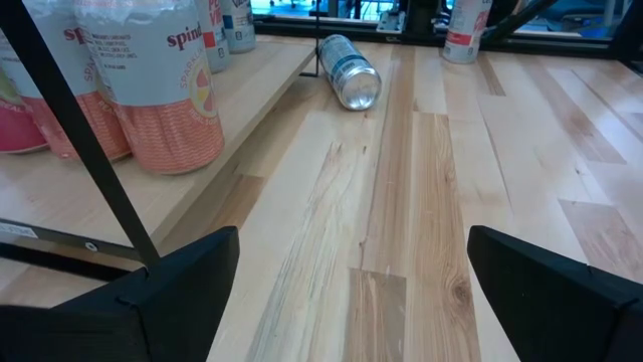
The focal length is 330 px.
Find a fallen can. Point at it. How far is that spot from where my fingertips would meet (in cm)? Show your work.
Where the fingertips would meet: at (354, 242), depth ≈ 11.0 cm
Fallen can: at (350, 71), depth ≈ 41.0 cm
Ahead = object depth - fingertip depth = 41.0 - 11.0 = 30.0 cm
Right of the fingertips ≈ 2.3 cm
Down from the fingertips ≈ -16.2 cm
Straight-line distance = √(ahead² + right² + down²) = √(30.0² + 2.3² + (-16.2)²) = 34.2 cm
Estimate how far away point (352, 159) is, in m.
0.35
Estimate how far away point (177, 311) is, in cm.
7.1
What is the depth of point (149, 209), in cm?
21.7
